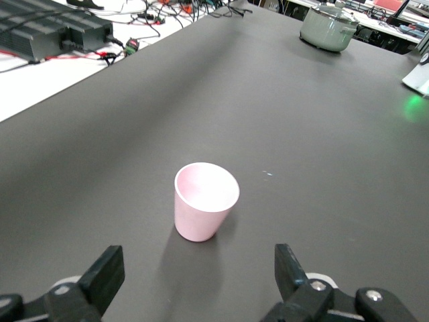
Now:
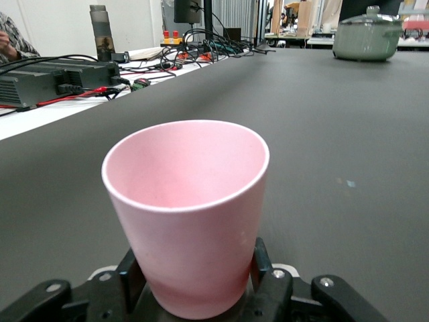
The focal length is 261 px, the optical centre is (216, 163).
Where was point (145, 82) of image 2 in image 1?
[135, 45]
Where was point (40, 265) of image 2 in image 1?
[117, 203]
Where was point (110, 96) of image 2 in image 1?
[109, 61]
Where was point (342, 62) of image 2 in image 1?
[303, 45]
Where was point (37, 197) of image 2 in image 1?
[95, 161]
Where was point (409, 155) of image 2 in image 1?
[307, 159]
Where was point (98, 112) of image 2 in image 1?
[105, 81]
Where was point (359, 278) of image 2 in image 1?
[257, 221]
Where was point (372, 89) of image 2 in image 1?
[312, 91]
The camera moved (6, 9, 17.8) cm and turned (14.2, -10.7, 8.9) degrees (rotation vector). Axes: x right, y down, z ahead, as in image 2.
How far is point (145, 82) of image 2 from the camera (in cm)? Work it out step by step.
Match in image 1: (135, 45)
Lens distortion: small
Without the rotation = (135, 45) rotated by (-14.2, 10.7, -8.9) degrees = (179, 128)
Shift in y = 128 - 82 = 46 px
Pixels from centre = 128 - 163 = -35 px
Depth = (focal length * move down - pixels from centre * move ahead) / shift = (261 * 9 - (-35) * 17.8) / 46 = (2349 - (-623)) / 46 = 2972 / 46 = 64.6 cm
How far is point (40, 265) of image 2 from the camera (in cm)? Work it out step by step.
Match in image 1: (117, 203)
Lens distortion: small
Without the rotation = (117, 203) rotated by (-14.2, 10.7, -8.9) degrees = (177, 281)
Shift in x = 177 - 40 = 137 px
Pixels from centre = 177 - 216 = -39 px
Depth = (focal length * move right - pixels from centre * move ahead) / shift = (261 * 6 - (-39) * 17.8) / 137 = (1566 - (-694.2)) / 137 = 2260.2 / 137 = 16.5 cm
